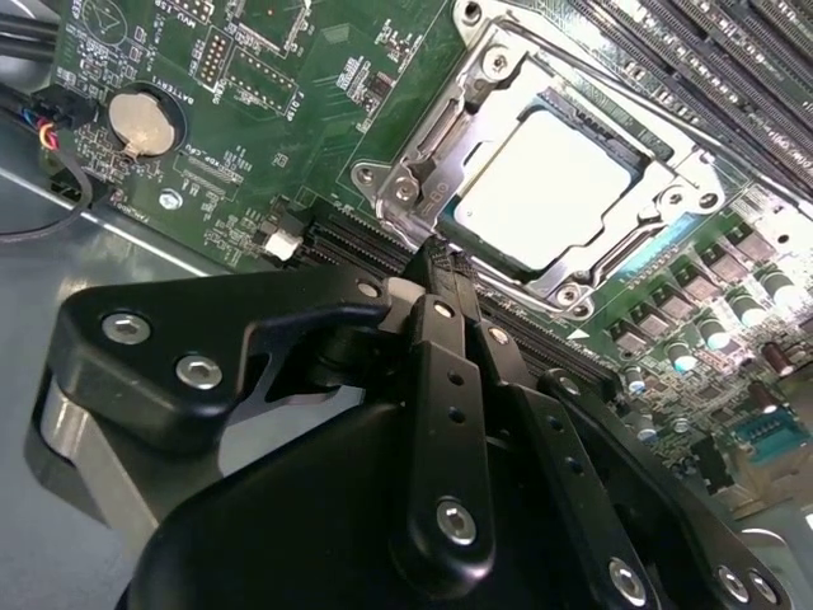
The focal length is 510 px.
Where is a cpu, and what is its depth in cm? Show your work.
Position in the image: (545, 188)
Endpoints: (501, 251), (589, 139)
Span in pixels = sqrt((589 - 501)**2 + (251 - 139)**2) = 142 px
Physical span ~ 4.3 cm
Depth = focal length * physical span / span in pixels = 510 * 4.3 / 142 = 15.4 cm
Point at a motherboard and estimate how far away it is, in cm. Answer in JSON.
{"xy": [273, 78], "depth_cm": 14.7}
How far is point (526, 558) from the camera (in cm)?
7.0
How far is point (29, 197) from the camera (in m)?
0.17
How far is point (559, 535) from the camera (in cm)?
7.0
